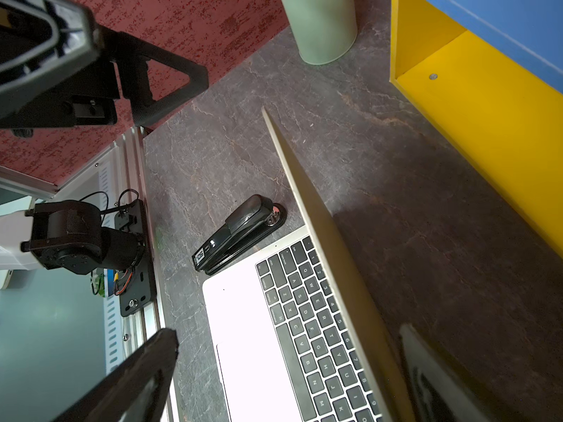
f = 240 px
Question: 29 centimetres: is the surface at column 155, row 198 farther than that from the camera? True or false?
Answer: True.

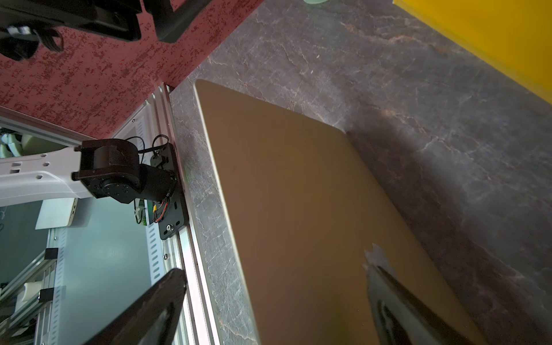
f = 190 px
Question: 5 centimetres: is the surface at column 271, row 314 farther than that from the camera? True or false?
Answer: True.

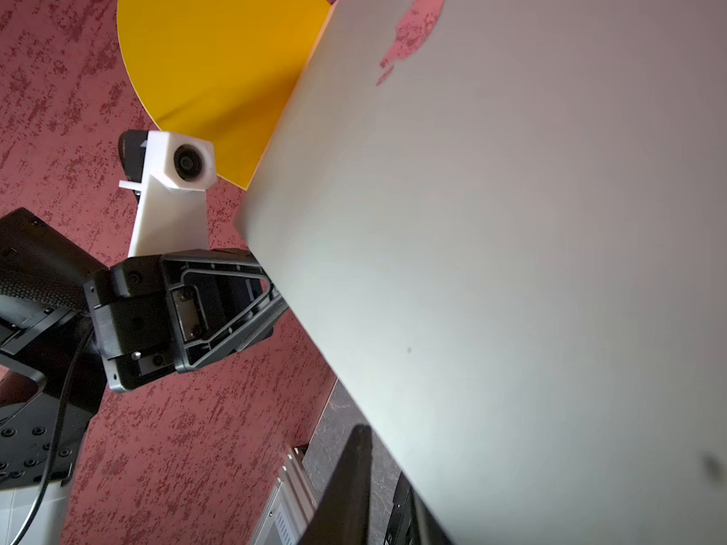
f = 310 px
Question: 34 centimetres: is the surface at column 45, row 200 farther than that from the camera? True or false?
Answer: True.

